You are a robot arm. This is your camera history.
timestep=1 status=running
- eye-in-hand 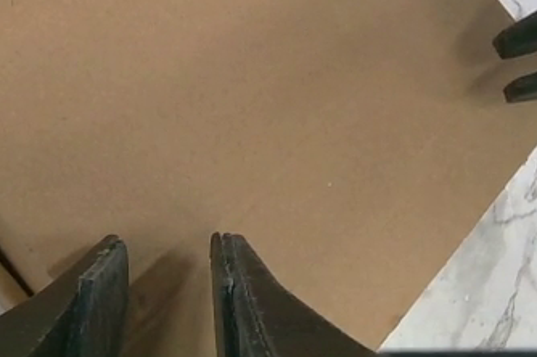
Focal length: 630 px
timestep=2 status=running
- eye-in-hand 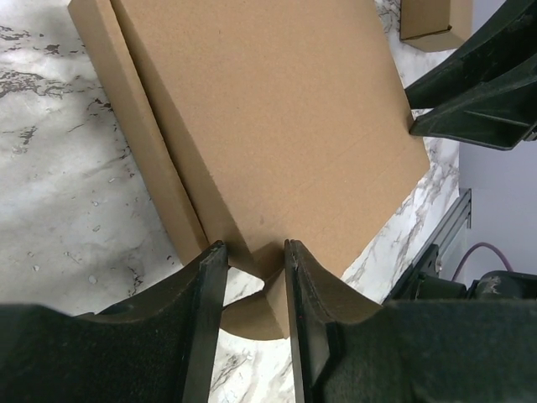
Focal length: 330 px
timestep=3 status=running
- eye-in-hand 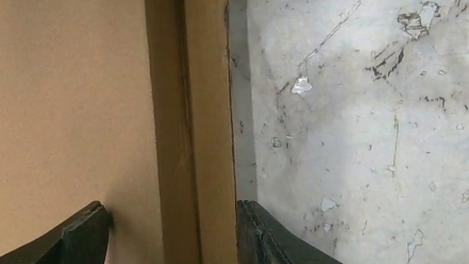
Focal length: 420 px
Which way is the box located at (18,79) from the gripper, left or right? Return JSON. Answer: {"value": "left"}
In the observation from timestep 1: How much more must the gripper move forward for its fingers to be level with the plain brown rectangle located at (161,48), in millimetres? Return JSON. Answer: {"value_mm": 56}
